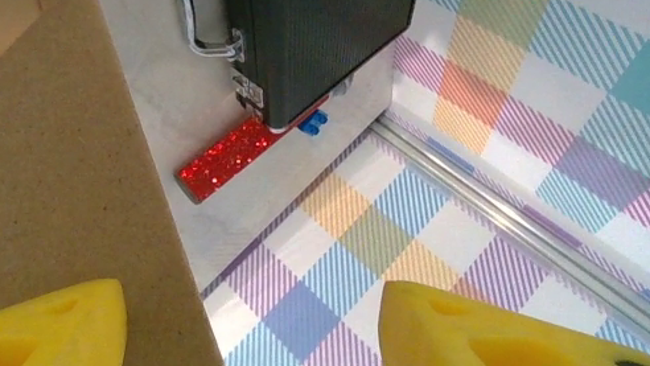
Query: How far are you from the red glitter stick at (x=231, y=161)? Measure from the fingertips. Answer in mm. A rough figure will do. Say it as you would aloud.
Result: four hundred thirty-two millimetres
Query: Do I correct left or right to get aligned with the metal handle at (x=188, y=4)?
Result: left
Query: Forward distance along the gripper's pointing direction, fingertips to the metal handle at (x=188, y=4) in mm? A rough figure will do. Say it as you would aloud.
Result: three hundred nine millimetres
